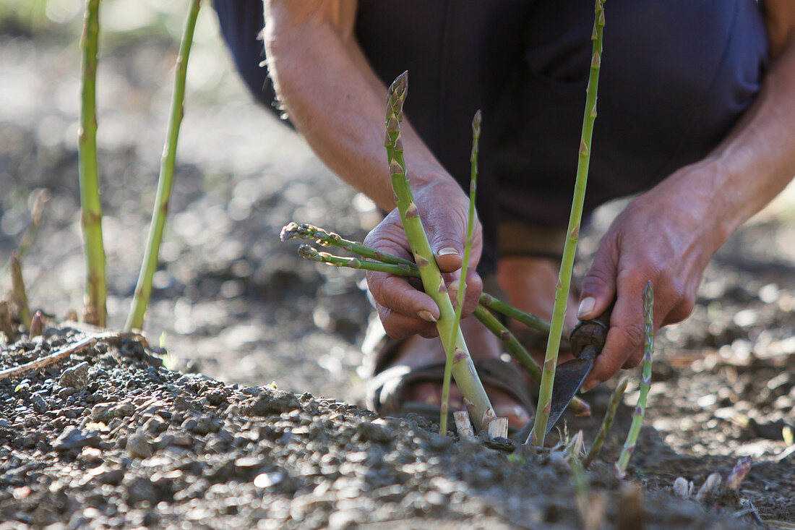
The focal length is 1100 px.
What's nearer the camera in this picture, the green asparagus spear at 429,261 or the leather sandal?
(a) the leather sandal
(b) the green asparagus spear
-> b
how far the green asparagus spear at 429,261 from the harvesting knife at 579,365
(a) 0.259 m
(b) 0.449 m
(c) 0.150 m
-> c
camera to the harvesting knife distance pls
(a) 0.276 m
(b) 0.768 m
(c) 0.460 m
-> b
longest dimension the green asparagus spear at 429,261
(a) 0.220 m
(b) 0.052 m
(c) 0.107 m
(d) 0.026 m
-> a
